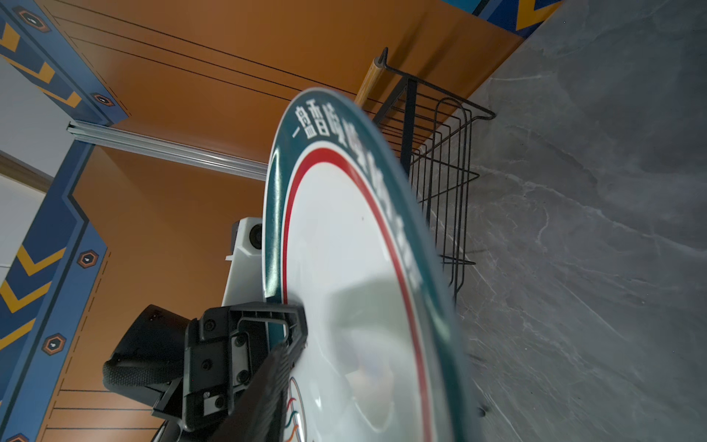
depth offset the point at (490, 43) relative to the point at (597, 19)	5 inches.
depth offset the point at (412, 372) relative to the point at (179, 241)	-27 inches.
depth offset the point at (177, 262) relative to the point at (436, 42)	13 inches.
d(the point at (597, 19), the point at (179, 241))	37 inches.
